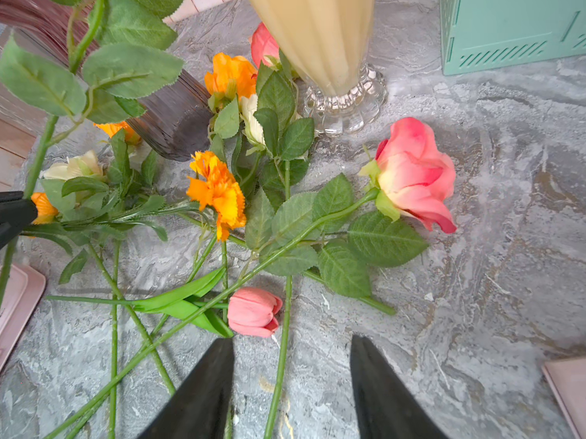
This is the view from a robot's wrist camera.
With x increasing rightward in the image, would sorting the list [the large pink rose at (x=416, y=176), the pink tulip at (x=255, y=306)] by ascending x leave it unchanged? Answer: no
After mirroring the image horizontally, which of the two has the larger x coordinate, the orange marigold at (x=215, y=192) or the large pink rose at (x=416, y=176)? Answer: the orange marigold
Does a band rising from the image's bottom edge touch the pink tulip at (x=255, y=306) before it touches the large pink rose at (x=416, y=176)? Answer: yes
